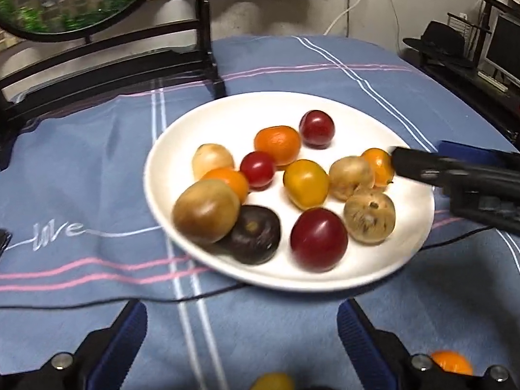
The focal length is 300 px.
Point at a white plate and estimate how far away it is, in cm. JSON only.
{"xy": [395, 248], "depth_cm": 20.2}
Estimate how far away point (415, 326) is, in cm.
17.7
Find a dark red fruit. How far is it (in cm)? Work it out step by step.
Position in the image: (318, 239)
Opposite edges: (301, 267), (336, 214)
Span in the image = sqrt((336 - 301)**2 + (267 - 214)**2) = 64 px
Real span ~ 4.2 cm
Distance from the camera = focal length * real span / span in the image = 300 * 4.2 / 64 = 19.7 cm
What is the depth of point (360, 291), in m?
0.198
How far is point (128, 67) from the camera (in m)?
0.375
